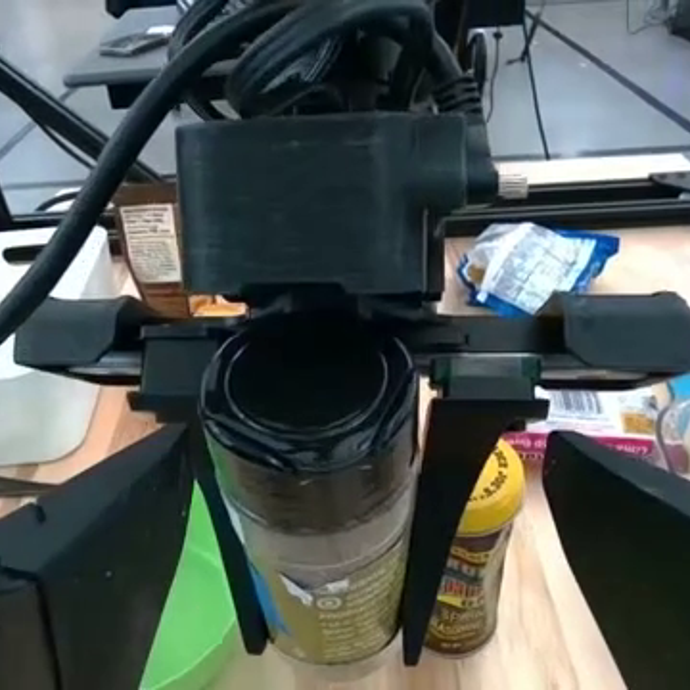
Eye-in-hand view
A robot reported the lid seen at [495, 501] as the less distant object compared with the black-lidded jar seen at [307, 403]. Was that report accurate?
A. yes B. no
B. no

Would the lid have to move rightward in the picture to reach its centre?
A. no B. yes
A. no

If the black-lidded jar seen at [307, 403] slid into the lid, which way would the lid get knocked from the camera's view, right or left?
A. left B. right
B. right

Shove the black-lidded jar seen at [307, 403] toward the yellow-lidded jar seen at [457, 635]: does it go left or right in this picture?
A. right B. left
A. right

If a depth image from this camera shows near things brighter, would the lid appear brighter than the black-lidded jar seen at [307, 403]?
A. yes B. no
B. no

